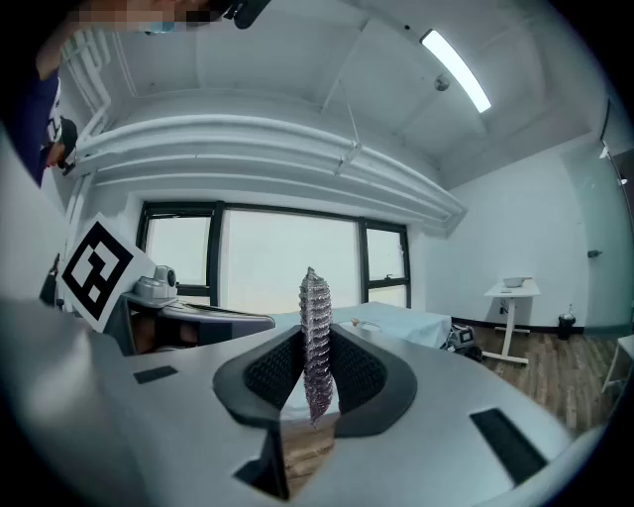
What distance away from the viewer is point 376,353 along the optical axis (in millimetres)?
62

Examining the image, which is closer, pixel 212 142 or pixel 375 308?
pixel 212 142

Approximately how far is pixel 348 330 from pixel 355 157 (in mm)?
1330

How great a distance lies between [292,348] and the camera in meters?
0.084

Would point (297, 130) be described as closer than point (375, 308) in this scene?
Yes

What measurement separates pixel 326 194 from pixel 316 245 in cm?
58.8

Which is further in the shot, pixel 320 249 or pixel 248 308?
pixel 320 249

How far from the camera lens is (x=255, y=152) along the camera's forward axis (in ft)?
3.338

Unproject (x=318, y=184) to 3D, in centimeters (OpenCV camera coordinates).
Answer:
(2.7, -69.2, 146.6)

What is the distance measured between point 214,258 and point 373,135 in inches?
103.61

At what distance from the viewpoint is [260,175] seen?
1270 millimetres

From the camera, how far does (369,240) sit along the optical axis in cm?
198.3

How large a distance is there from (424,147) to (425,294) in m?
2.598

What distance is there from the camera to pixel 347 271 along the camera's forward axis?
6.068 feet

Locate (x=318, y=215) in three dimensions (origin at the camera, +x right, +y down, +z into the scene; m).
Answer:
(0.031, -0.432, 1.751)

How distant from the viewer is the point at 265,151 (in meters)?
1.019

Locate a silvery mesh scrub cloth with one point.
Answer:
[316,332]

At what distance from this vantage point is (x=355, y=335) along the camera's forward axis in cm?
8.3
